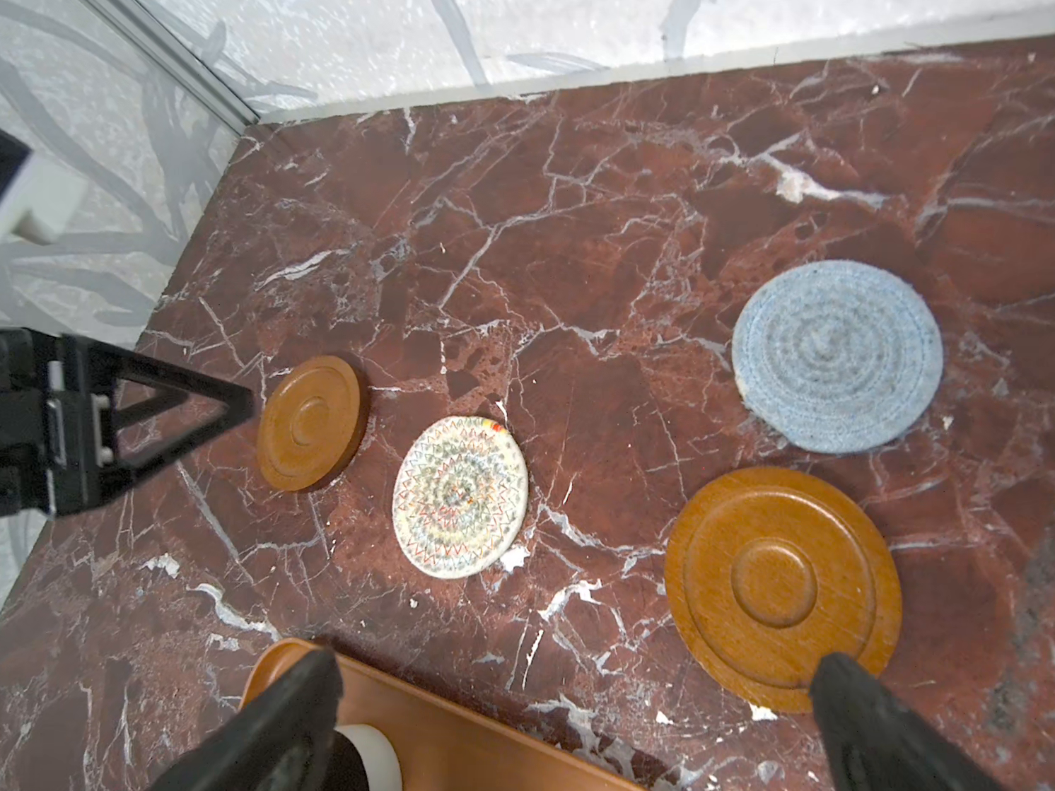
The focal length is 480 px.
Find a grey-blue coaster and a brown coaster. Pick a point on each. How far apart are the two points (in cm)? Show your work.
Grey-blue coaster: at (838, 353), depth ≈ 26.9 cm
Brown coaster: at (781, 575), depth ≈ 24.6 cm
Offset across the image ≈ 11.6 cm
Depth offset = 26.9 - 24.6 = 2.3 cm
Distance = √(offset across the image² + depth offset²) = √(11.6² + 2.3²) = 11.8 cm
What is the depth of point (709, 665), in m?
0.241
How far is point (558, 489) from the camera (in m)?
0.310
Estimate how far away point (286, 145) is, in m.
0.571
